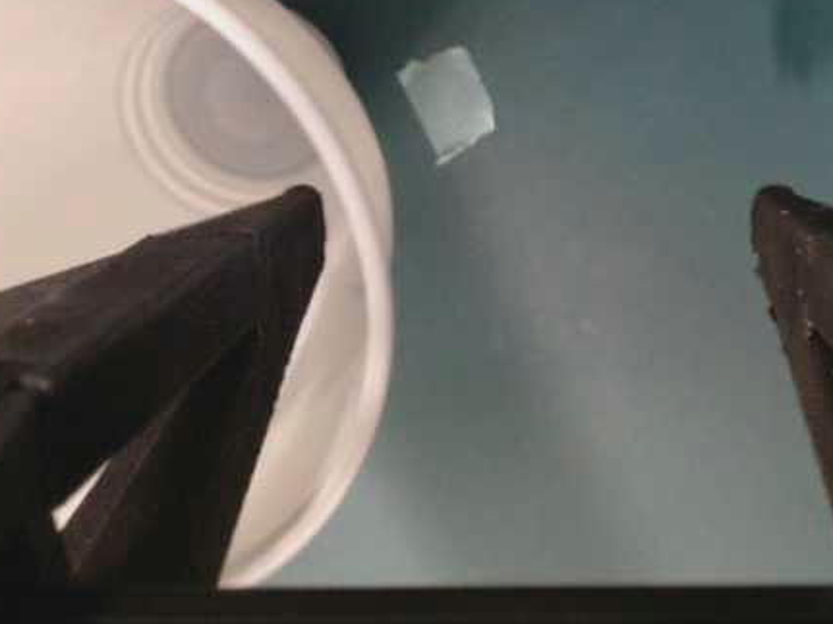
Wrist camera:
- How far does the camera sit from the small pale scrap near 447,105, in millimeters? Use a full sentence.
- The z-distance from the camera to the small pale scrap near 447,105 is 192 millimeters.
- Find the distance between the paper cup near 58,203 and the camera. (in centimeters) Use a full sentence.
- The depth of the paper cup near 58,203 is 17.7 centimeters.
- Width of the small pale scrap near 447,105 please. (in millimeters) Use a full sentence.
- To fit around the small pale scrap near 447,105, the fingers should spread 13 millimeters.
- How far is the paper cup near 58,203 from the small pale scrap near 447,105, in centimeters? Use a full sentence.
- The actual distance between the paper cup near 58,203 and the small pale scrap near 447,105 is close to 6.0 centimeters.
